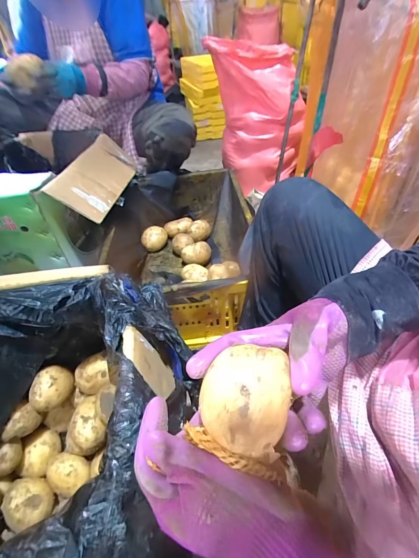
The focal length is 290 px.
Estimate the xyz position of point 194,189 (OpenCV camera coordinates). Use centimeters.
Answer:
(-5.5, -32.5, 106.2)

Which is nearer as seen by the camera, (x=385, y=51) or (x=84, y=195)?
(x=385, y=51)

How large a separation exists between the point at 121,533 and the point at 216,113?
5.936 ft

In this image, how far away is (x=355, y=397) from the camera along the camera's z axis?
0.326 meters

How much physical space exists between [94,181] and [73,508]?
0.687 metres

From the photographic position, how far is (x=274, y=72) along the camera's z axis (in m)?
0.858

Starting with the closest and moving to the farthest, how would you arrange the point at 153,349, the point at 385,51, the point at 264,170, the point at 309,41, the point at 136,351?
the point at 136,351 < the point at 153,349 < the point at 385,51 < the point at 309,41 < the point at 264,170

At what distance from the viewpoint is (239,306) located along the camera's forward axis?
26.84 inches

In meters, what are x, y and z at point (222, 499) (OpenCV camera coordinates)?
(0.008, 0.134, 0.179)

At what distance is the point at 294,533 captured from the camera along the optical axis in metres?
0.166

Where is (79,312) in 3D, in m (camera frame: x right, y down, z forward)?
(-0.198, 0.051, 0.446)

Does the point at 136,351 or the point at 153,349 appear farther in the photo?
the point at 153,349

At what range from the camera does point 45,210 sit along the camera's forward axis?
68.0cm

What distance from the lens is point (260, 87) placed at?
858 mm

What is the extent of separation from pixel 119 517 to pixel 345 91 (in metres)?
0.749

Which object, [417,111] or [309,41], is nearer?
[417,111]

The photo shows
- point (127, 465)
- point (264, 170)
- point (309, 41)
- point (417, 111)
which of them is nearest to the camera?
point (127, 465)

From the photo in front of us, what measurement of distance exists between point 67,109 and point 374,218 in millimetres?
1027

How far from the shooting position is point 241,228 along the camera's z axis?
2.856 feet

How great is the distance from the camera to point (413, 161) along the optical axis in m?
0.510

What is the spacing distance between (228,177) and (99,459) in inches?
34.36

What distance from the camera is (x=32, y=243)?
72.7 cm

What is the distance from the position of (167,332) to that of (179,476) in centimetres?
21.8
